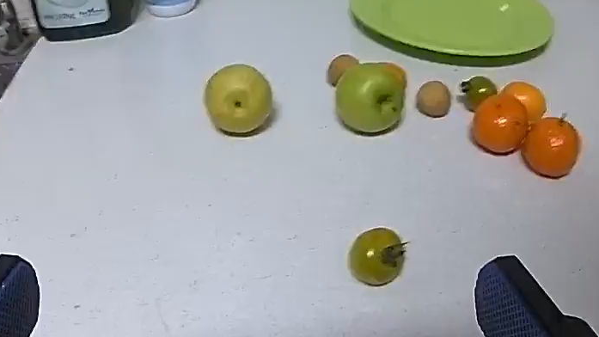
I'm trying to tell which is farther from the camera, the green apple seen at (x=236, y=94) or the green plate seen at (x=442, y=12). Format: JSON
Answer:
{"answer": "green plate"}
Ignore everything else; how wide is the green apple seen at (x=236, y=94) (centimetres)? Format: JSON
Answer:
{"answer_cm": 4.8}
